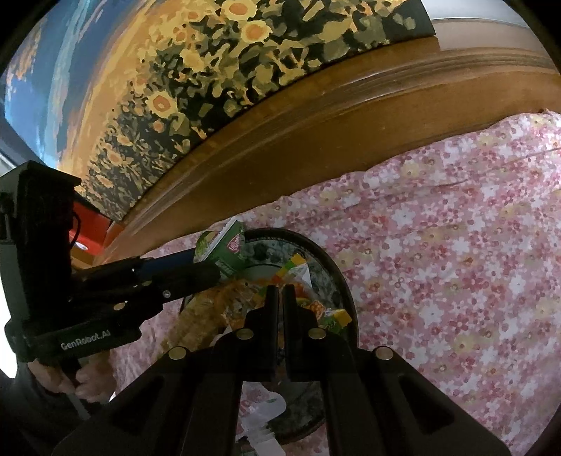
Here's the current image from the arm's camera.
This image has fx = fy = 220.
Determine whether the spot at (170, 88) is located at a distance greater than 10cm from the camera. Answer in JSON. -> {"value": true}
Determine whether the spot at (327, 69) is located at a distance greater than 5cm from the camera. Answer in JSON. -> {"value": true}
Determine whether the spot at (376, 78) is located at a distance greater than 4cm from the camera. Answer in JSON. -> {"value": true}
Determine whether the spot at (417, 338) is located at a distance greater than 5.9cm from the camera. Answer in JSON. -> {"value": true}
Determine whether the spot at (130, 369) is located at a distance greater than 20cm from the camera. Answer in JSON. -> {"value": true}
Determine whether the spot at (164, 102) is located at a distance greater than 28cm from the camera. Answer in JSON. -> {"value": false}
